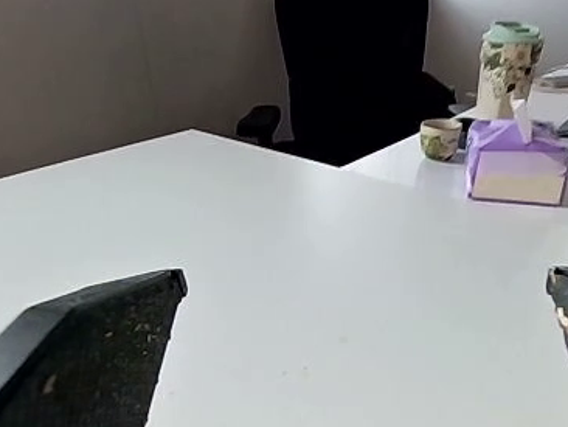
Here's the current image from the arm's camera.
Query: the camera and point <494, 325> less than 5 inches apart? True or false?
Result: False.
Query: Give me the depth of point <402, 295>.
Result: Around 13.2 inches.
Query: Give the depth of point <415, 348> relative to the camera.
Result: Around 11.1 inches.
Query: Of point <145, 343> and point <412, 354>, which is a longer way from the camera?
Result: Point <412, 354>.
Query: I need the actual distance from point <402, 295> to point <415, 348>, not the on-screen one.
Result: Around 2.3 inches.
Query: Range to point <247, 297>?
Result: Around 13.6 inches.
Query: What distance separates point <471, 312> from the camera?
Result: Around 12.2 inches.
